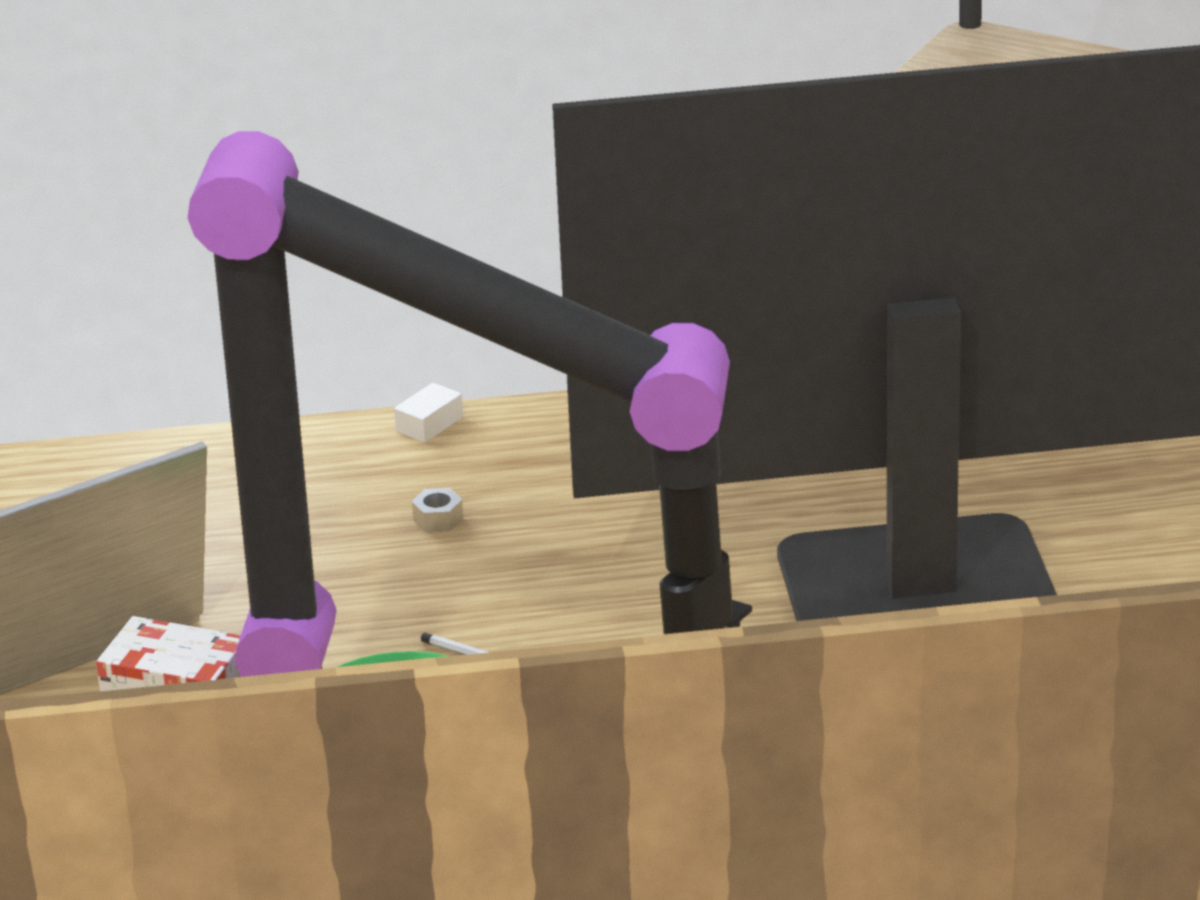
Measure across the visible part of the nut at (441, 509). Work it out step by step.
Actual span ~ 4.3 cm
Opposite edges: (413, 511), (462, 508)
Span in the image = sqrt((462 - 413)**2 + (511 - 508)**2) = 49 px
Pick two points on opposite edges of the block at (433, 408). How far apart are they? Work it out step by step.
Actual span ~ 6.5 cm
Opposite edges: (398, 432), (457, 393)
Span in the image = sqrt((457 - 398)**2 + (432 - 393)**2) = 71 px
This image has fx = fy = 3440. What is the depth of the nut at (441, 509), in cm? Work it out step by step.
Distance from the camera = focal length * actual span / span in the image = 3440 * 4.3 / 49 = 301.9 cm
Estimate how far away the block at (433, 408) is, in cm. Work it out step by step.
Distance from the camera = focal length * actual span / span in the image = 3440 * 6.5 / 71 = 314.9 cm
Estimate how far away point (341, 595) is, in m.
2.942
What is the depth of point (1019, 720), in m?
2.255
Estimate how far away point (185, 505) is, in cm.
280.7
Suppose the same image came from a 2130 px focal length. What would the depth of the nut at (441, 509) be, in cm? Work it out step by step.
Distance from the camera = focal length * actual span / span in the image = 2130 * 4.3 / 49 = 186.9 cm
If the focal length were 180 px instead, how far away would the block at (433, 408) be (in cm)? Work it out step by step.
Distance from the camera = focal length * actual span / span in the image = 180 * 6.5 / 71 = 16.5 cm
